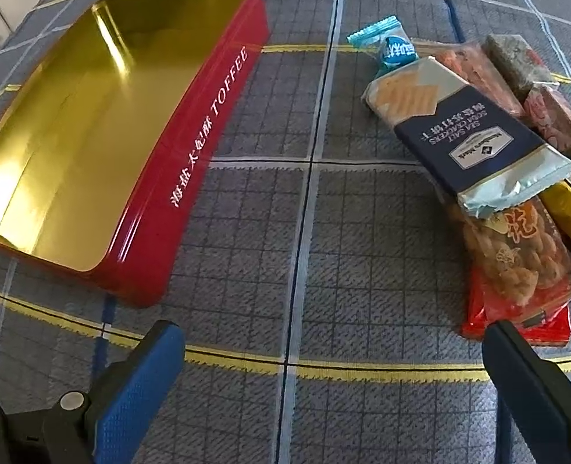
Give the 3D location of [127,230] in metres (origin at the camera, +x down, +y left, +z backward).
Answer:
(0.000, 0.068, -0.144)

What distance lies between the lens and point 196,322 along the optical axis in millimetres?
172

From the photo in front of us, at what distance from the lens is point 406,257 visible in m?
0.170

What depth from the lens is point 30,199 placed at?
22.6 centimetres

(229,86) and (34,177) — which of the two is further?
(34,177)

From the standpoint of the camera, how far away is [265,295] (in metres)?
0.173

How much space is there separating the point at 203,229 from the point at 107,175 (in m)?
0.090

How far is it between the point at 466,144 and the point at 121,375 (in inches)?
6.27

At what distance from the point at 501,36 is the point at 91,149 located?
0.313 meters

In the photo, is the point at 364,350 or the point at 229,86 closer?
the point at 364,350

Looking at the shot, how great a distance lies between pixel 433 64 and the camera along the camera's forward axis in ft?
0.613

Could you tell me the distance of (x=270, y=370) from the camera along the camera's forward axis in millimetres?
158

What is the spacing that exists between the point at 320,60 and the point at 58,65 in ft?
0.745

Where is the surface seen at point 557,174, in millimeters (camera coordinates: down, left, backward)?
(-25, -119, -123)

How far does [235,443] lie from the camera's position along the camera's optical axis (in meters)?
0.145

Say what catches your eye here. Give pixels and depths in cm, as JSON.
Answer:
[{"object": "cloth", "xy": [336, 435], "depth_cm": 14.0}]

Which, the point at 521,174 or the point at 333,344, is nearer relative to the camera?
the point at 521,174

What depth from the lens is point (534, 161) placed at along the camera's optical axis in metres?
0.125
